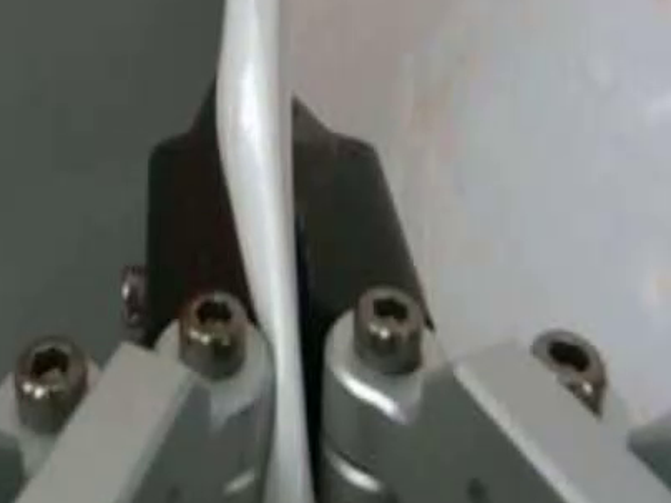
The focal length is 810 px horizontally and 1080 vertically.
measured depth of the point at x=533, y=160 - 19.2 centimeters.
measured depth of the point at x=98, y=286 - 15.9 centimeters.
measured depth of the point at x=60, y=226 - 15.9 centimeters.
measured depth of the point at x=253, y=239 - 10.7 centimeters.
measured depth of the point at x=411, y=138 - 18.1 centimeters.
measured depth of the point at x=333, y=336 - 10.1 centimeters.
